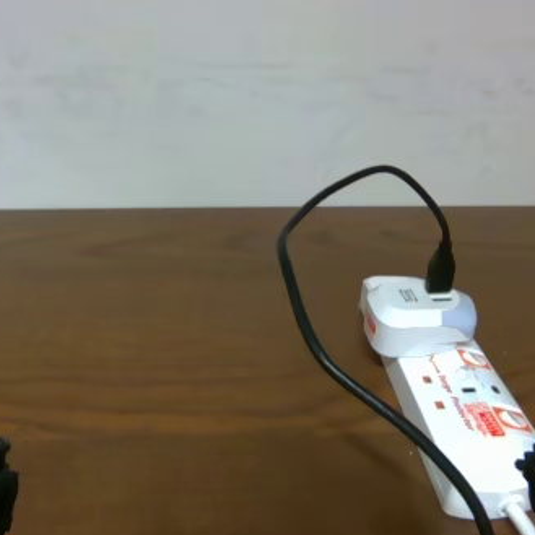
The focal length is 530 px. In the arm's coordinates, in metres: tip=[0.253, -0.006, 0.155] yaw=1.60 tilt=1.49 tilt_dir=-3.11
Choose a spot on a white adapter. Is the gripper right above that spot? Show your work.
White adapter: at (408, 309)
Going straight down, the gripper lands: below the image
Offset right in the image ≈ 0.097 m
Offset up in the image ≈ 0.225 m
Image right, in the arm's axes = (cos(yaw), sin(yaw)) = (cos(1.60), sin(1.60)) = (-0.029, 1.000)
Image up, in the arm's axes = (-sin(yaw), cos(yaw)) = (-1.000, -0.029)
Move = offset right * image right + offset up * image up = 0.097 * (-0.029, 1.000) + 0.225 * (-1.000, -0.029) = (-0.228, 0.090) m
Target = tip + move = (0.253, -0.006) + (-0.228, 0.090) = (0.025, 0.084) m
Length of the move = sqrt((-0.228)^2 + 0.090^2) = 0.245 m
Lined up (within 0.02 m)? 0.245 >= 0.02, so no
